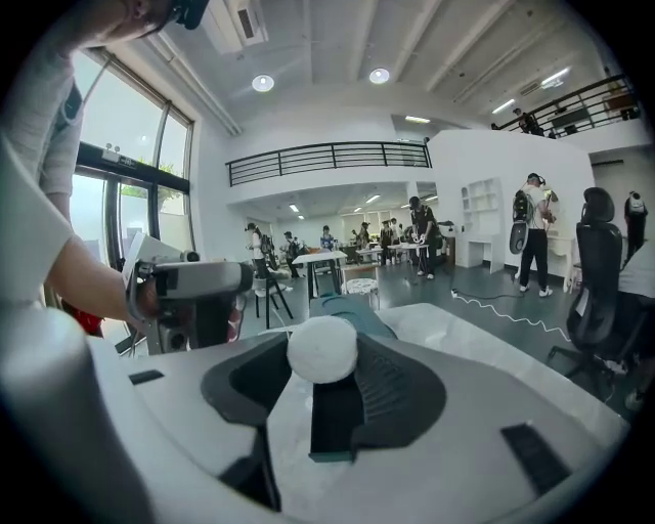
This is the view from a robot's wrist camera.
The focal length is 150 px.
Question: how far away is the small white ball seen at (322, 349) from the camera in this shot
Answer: 10.4 centimeters

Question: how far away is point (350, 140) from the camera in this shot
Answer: 373.5 centimeters

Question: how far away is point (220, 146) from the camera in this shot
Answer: 318.3 centimeters

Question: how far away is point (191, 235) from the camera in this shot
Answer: 264.5 centimeters

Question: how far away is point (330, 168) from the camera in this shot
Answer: 374.5 centimeters

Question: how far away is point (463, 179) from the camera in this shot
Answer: 270.0 centimeters

